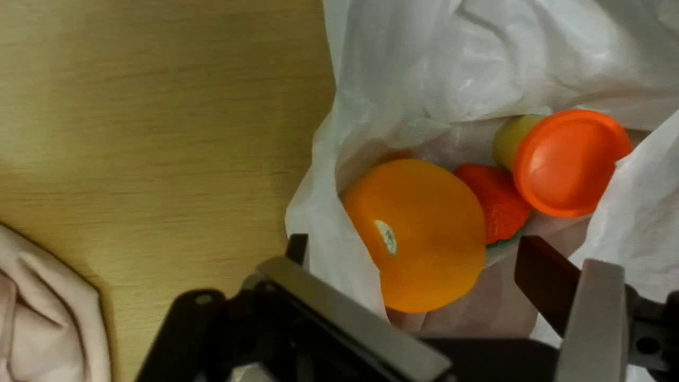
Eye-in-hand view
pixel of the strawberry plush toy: (494, 201)
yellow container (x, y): (567, 162)
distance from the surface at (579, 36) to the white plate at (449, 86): white plate not visible
